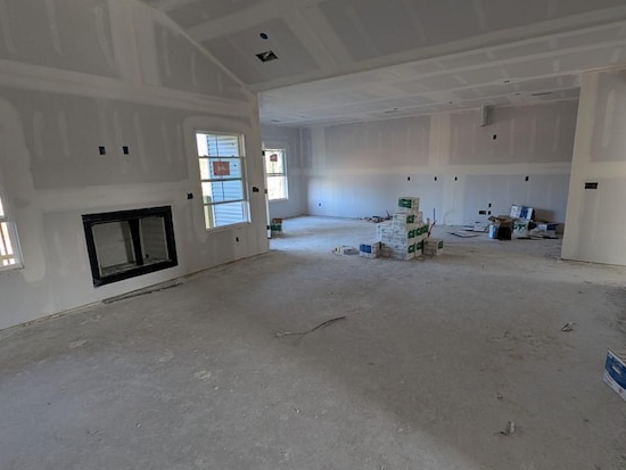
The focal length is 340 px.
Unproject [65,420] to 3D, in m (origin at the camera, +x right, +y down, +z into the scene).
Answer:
(-1.53, 1.16, 2.19)

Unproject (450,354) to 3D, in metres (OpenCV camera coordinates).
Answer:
(1.12, 0.97, 2.65)

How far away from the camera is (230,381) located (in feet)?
8.13

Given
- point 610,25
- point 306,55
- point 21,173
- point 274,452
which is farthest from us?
point 306,55

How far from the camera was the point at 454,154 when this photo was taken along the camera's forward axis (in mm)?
8224

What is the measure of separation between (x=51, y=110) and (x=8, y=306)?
2.00 m

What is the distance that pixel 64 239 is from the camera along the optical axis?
3814 millimetres

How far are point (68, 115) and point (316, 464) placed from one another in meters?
4.08

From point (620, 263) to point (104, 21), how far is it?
24.3 ft

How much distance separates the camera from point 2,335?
339 cm

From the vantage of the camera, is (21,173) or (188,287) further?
(188,287)

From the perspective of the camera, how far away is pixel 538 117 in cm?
699

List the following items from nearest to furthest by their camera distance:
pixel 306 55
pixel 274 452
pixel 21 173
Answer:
pixel 274 452
pixel 21 173
pixel 306 55

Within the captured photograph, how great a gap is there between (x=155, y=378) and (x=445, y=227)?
7420 millimetres

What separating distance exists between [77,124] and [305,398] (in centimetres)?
371

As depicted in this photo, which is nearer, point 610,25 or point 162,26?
point 610,25

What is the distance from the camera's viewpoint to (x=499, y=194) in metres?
7.76

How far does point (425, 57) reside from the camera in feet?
12.8

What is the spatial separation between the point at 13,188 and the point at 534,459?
470 centimetres

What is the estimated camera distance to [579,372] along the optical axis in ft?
7.62

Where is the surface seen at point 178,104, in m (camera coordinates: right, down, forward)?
(-1.79, -1.75, 4.64)

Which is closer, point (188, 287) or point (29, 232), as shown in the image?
point (29, 232)

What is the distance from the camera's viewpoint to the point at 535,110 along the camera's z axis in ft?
23.0
